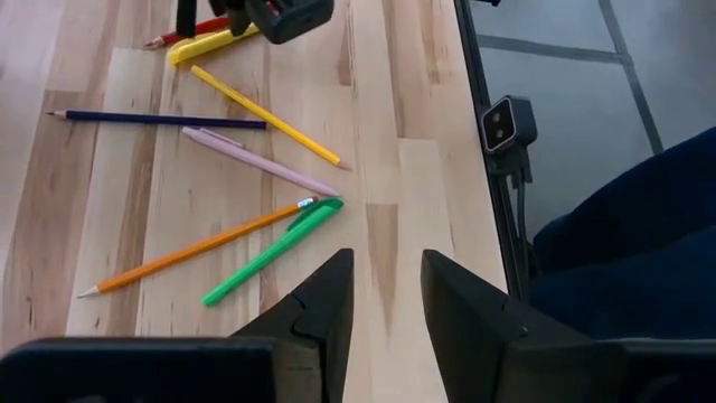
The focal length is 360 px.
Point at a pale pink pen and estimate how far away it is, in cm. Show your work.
Position in the image: (203, 136)
Edge pixels: (183, 127), (338, 194)
Span in pixels = sqrt((338 - 183)**2 + (194 - 127)**2) = 169 px
Actual span ~ 14.8 cm
Distance from the camera = focal length * actual span / span in pixels = 360 * 14.8 / 169 = 31.5 cm
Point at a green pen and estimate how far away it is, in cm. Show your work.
Position in the image: (321, 211)
Edge pixels: (204, 302), (337, 198)
Span in pixels = sqrt((337 - 204)**2 + (302 - 198)**2) = 169 px
Actual span ~ 13.7 cm
Distance from the camera = focal length * actual span / span in pixels = 360 * 13.7 / 169 = 29.2 cm
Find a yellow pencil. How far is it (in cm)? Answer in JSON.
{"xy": [197, 71], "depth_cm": 33.7}
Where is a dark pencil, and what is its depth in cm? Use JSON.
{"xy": [75, 115], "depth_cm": 29.8}
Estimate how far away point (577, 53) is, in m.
1.794
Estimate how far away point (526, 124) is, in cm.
34.7
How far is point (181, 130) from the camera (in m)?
0.321
